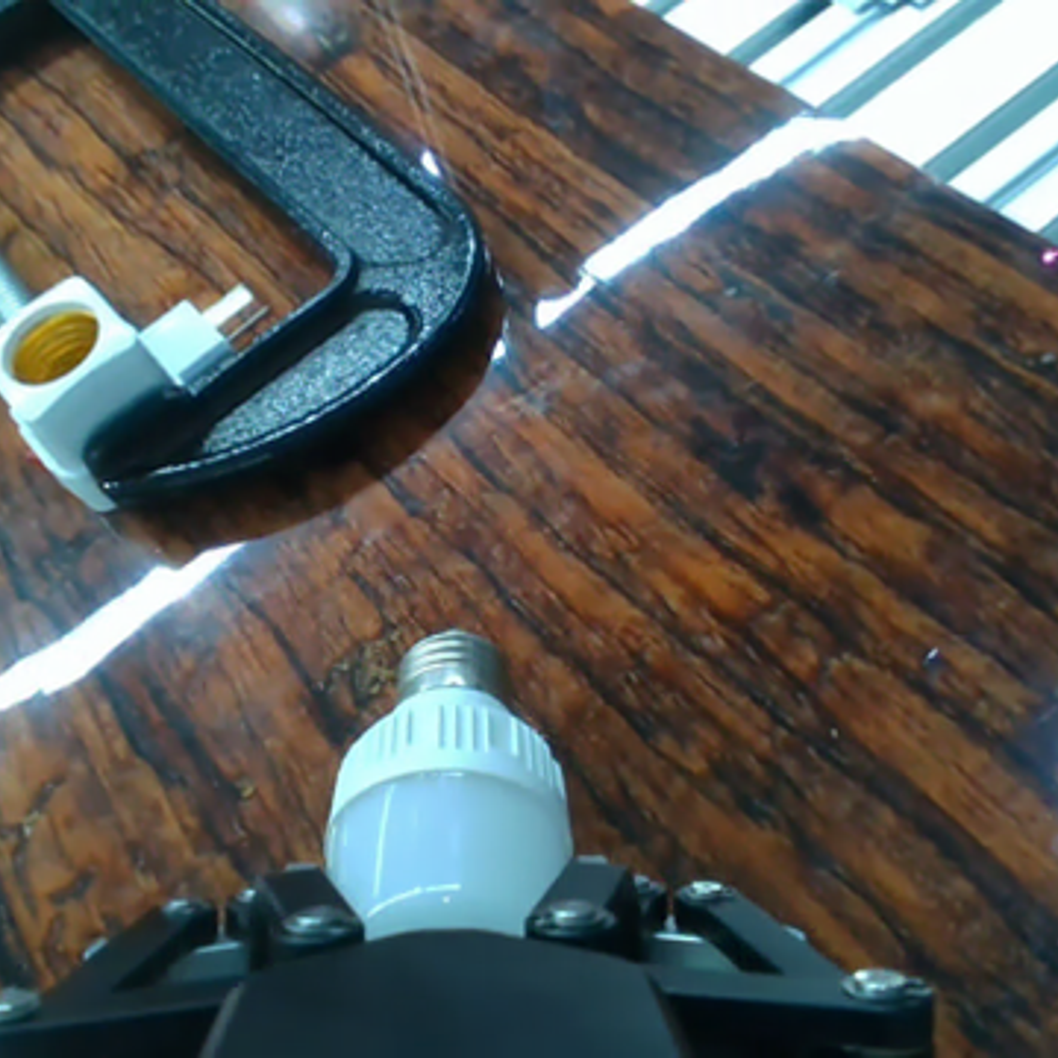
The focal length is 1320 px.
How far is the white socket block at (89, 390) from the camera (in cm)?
35.0
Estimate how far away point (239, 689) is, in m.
0.349
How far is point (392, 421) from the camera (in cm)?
38.1
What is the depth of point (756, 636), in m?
0.318
